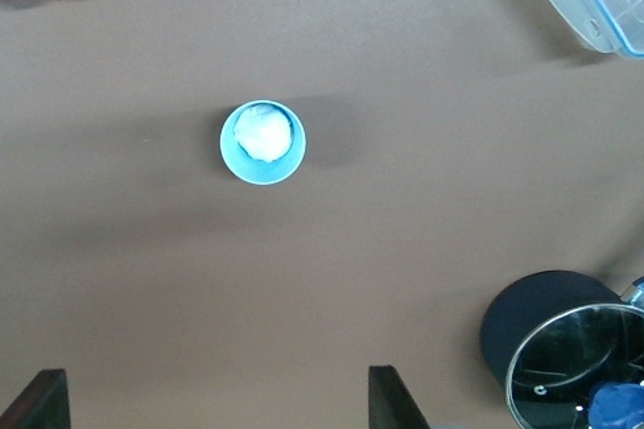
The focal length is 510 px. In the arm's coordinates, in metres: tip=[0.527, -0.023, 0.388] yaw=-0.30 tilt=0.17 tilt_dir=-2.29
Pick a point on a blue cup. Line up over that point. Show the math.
Blue cup: pixel (257, 172)
Spot straight below the gripper: (264, 149)
Error right in the picture ≈ -0.006 m
Error up in the picture ≈ -0.021 m
Picture right, in the arm's axes = (cos(yaw), sin(yaw)) = (cos(-0.30), sin(-0.30)) = (0.955, -0.296)
Picture up, in the arm's axes = (-sin(yaw), cos(yaw)) = (0.296, 0.955)
Move = error right · picture right + error up · picture up = -0.006 · (0.955, -0.296) + (-0.021) · (0.296, 0.955) = (-0.012, -0.018) m
Goal = tip + move = (0.527, -0.023) + (-0.012, -0.018) = (0.515, -0.041) m
Distance to move = √((-0.012)² + (-0.018)²) = 0.022 m
Lined up to begin with (within 0.02 m)? 0.022 ≥ 0.02, so no
